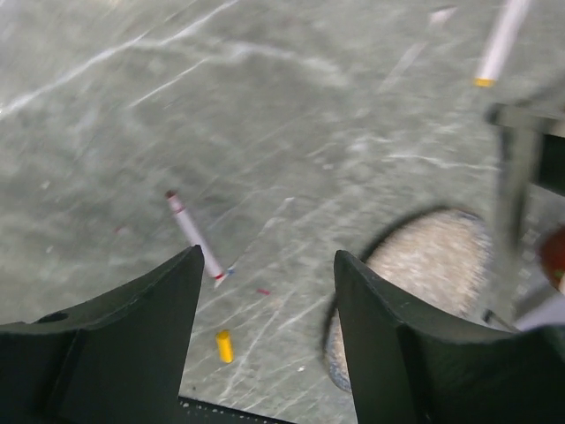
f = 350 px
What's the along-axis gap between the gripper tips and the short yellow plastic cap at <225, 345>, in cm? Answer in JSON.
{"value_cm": 2.8}

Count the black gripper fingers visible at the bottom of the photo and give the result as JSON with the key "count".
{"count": 2}

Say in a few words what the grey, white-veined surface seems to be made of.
Marble or marble-look stone

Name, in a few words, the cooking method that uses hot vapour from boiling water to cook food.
Steaming

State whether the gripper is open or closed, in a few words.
It is open.

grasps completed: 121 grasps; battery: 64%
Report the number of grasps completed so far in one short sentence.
121 grasps have been completed.

